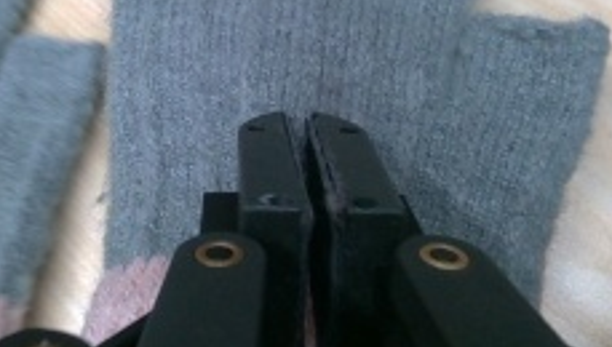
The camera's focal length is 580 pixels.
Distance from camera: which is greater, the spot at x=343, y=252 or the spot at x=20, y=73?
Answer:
spot at x=20, y=73
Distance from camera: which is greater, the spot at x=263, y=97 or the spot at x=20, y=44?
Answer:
spot at x=20, y=44
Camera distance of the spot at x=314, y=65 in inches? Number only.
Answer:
4.7
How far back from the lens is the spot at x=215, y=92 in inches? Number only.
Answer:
4.8
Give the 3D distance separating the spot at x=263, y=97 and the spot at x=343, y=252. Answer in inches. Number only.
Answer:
2.1
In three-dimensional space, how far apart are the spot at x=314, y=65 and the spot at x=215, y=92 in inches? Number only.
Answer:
0.8
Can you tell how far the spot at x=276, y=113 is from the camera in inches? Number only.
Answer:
4.3
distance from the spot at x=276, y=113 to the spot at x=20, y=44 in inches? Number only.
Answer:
3.1
